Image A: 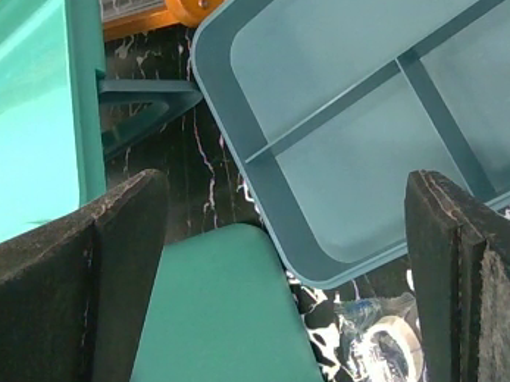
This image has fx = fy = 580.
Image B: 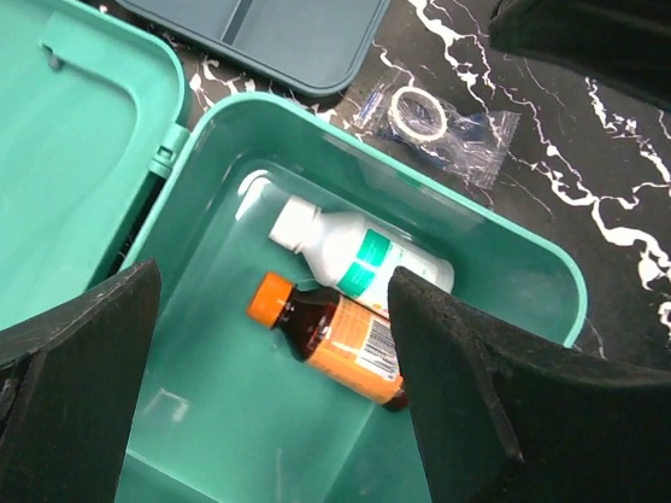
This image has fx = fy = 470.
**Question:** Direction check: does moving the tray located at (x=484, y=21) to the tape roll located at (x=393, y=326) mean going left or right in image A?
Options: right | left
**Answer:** left

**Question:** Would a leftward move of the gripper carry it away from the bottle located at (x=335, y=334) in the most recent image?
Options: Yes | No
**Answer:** Yes

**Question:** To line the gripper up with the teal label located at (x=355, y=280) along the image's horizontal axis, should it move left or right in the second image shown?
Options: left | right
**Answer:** right

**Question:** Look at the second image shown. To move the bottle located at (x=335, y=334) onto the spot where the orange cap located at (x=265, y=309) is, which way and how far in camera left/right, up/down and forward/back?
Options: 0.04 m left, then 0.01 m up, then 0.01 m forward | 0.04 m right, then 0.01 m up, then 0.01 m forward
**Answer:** 0.04 m left, then 0.01 m up, then 0.01 m forward

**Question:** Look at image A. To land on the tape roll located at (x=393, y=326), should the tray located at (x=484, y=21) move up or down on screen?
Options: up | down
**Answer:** down

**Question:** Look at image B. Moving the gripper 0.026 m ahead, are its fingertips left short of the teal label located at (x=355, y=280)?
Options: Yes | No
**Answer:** Yes

